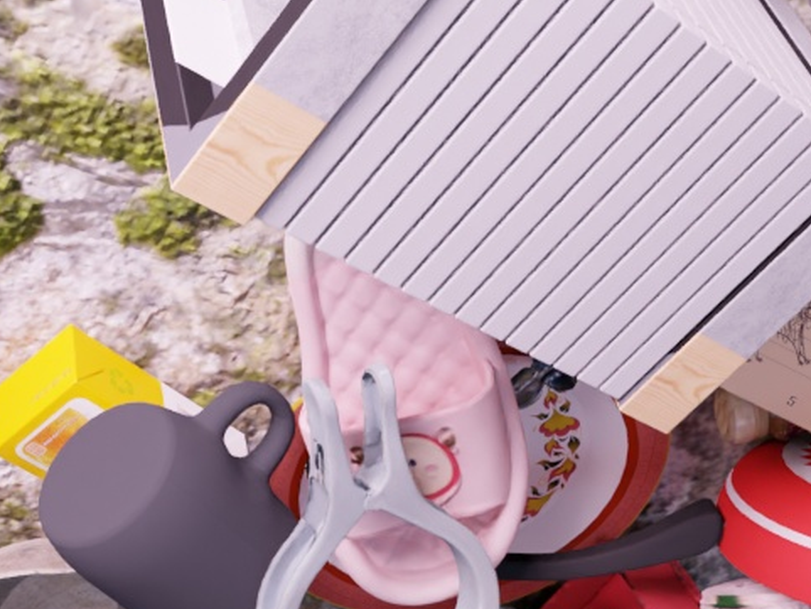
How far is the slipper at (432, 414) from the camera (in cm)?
72.6
